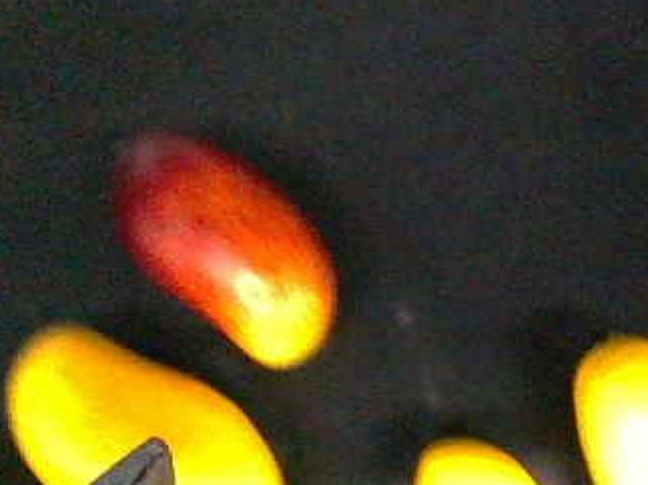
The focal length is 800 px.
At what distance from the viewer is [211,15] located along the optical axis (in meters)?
0.453

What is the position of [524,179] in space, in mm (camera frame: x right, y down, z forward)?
(102, -32, 398)

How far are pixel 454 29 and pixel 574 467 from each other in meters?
0.245

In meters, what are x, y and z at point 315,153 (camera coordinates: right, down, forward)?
(-0.003, -0.044, 0.407)

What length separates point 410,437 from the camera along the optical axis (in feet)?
1.115

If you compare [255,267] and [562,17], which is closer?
[255,267]

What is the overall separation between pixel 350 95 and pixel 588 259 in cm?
15.0

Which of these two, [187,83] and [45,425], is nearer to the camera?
[45,425]

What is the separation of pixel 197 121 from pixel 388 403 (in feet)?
0.575

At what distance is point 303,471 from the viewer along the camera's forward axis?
0.335 metres

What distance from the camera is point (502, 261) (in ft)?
1.241

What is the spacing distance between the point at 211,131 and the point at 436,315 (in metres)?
0.148

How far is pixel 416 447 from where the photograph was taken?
13.31 inches

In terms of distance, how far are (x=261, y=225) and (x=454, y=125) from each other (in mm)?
130

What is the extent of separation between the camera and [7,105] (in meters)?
0.433

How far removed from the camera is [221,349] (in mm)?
359

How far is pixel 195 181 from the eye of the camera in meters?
0.348

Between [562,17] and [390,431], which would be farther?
[562,17]

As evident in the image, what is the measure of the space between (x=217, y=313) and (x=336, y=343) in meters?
0.057

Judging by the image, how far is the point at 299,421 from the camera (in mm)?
344

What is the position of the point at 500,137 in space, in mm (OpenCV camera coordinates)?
(92, -54, 409)
